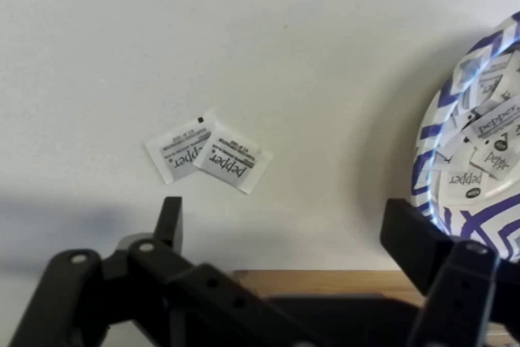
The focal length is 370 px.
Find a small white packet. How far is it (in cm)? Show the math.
Location: (232, 158)
Edge pixels: (221, 180), (246, 137)
Span in the image = sqrt((246 - 221)^2 + (180 - 137)^2) = 50 px
Actual span: about 2.7 cm
Distance = focal length * actual span / span in the image = 370 * 2.7 / 50 = 20.0 cm
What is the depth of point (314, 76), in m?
0.20
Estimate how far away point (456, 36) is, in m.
0.21
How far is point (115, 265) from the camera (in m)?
0.11
